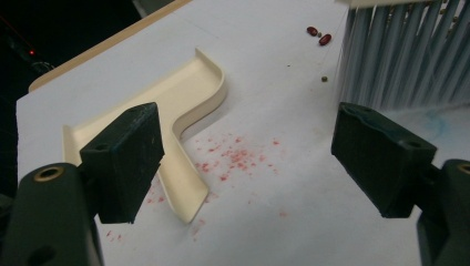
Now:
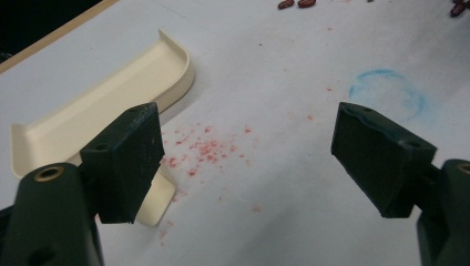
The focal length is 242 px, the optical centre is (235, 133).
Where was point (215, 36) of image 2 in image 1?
[246, 56]
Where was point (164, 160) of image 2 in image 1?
[198, 164]
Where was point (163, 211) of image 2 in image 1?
[196, 210]
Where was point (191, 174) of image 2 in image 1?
[222, 179]
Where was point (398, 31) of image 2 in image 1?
hidden
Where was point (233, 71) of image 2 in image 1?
[263, 88]
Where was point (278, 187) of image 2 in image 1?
[304, 196]
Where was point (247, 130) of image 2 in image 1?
[275, 142]
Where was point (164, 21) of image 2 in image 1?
[199, 40]
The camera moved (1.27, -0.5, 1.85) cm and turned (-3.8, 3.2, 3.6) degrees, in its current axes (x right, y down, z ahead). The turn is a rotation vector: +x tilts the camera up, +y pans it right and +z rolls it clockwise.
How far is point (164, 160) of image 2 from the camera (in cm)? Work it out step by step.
Same point in image 1: (198, 164)
Lens distortion: small
Without the rotation = (198, 164) rotated by (3.8, -3.2, -3.6) degrees = (186, 151)
Parallax in x = 186 - 164 = 22 px
Pixels from centre = 186 - 235 = -49 px
Depth = (focal length · move right - pixels from centre · move ahead) / parallax = (242 · 1.27 - (-49) · 1.85) / 22 = (307.34 - (-90.65)) / 22 = 397.99 / 22 = 18.1 cm
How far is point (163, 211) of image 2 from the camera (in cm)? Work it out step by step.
Same point in image 1: (196, 210)
Lens distortion: small
Without the rotation = (196, 210) rotated by (3.8, -3.2, -3.6) degrees = (187, 196)
Parallax in x = 187 - 163 = 24 px
Pixels from centre = 187 - 235 = -48 px
Depth = (focal length · move right - pixels from centre · move ahead) / parallax = (242 · 1.27 - (-48) · 1.85) / 24 = (307.34 - (-88.8)) / 24 = 396.14 / 24 = 16.5 cm
